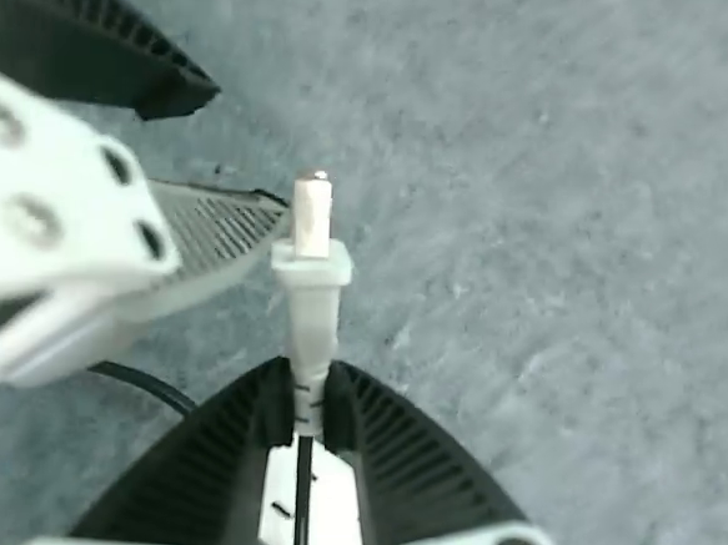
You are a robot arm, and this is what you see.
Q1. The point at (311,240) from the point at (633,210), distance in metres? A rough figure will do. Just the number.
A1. 0.20

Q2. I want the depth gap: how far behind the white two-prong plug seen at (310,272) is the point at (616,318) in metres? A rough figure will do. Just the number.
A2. 0.13

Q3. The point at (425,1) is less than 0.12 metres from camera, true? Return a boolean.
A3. False

